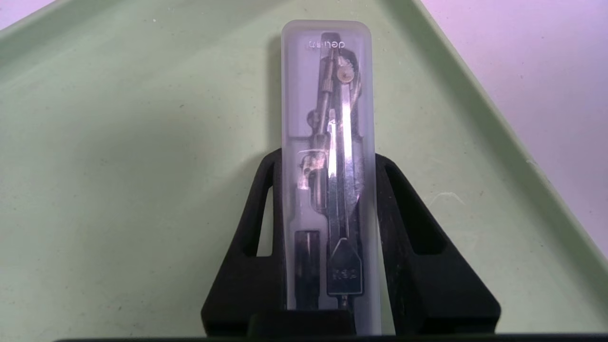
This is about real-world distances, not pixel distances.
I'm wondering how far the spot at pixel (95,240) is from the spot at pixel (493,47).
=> 18.9 centimetres
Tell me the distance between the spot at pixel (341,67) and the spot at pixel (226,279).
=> 8.3 centimetres
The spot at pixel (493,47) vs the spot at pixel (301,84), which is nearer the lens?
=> the spot at pixel (301,84)
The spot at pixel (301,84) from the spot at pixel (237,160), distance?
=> 4.1 centimetres
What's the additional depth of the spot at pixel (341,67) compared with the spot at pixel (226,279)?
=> 4.1 centimetres
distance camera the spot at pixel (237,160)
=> 12.7 centimetres
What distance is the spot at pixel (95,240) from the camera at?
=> 12.4 centimetres
